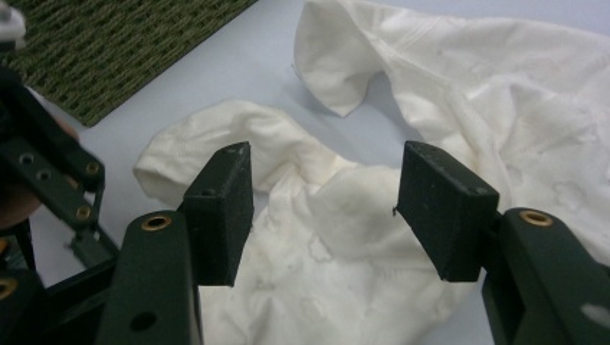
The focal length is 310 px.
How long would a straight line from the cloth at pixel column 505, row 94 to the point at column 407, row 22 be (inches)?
3.0 inches or so.
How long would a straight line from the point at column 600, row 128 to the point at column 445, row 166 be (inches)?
5.5 inches or so.
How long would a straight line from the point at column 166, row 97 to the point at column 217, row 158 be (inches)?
10.2 inches or so.
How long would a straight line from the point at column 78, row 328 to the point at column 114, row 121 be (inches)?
12.1 inches or so.
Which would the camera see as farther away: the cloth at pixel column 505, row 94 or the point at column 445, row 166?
Looks like the cloth at pixel column 505, row 94.
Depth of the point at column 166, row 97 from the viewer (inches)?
Depth: 12.5 inches.
